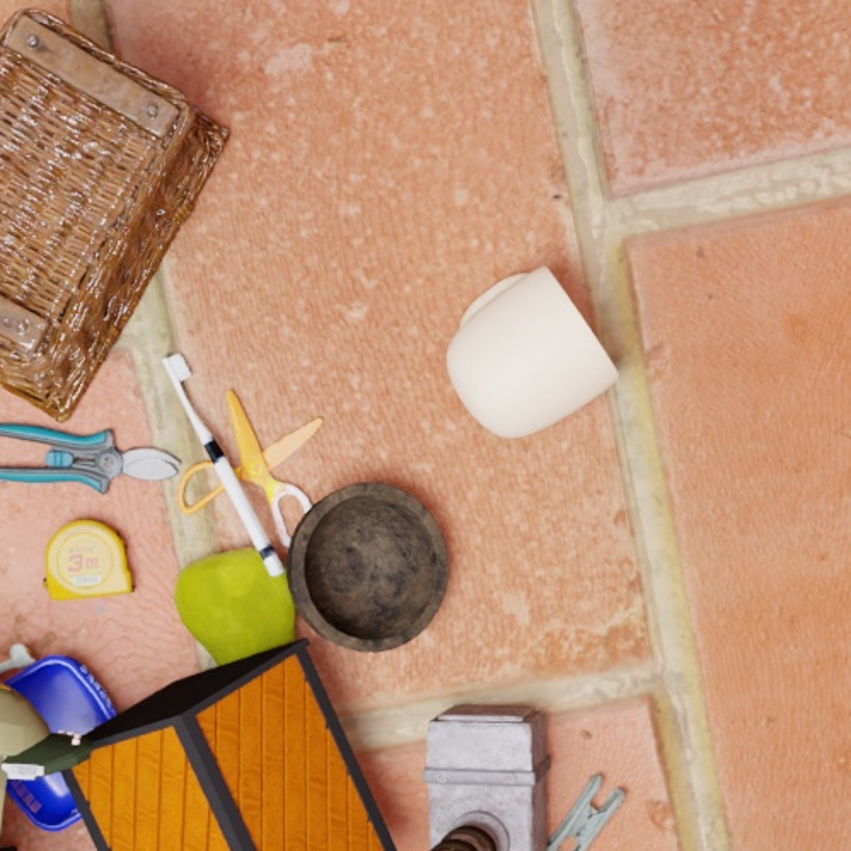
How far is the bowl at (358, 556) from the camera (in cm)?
113.8
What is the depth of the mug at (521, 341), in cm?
111.3
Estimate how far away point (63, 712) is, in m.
1.13
